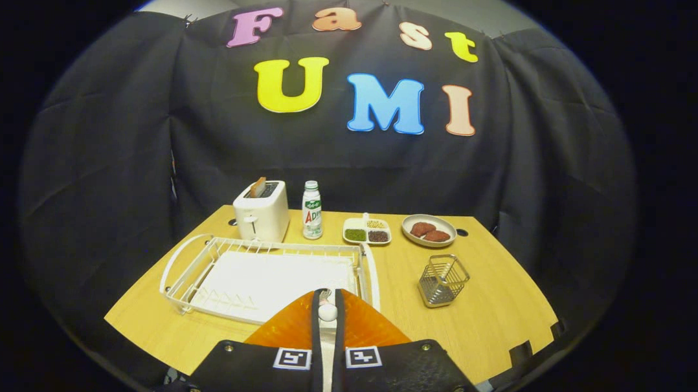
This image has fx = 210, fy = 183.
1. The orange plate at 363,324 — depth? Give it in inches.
3.6
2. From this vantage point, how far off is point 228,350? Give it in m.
0.052
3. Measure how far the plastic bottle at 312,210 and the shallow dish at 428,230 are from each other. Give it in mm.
401
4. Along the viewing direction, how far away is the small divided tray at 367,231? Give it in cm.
67.5
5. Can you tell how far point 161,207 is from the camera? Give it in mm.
698
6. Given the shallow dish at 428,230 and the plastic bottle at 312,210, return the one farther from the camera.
shallow dish
